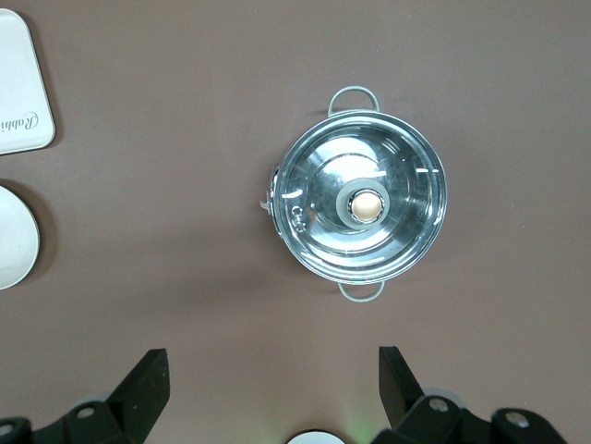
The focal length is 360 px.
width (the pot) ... 0.238 meters.
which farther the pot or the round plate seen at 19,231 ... The round plate.
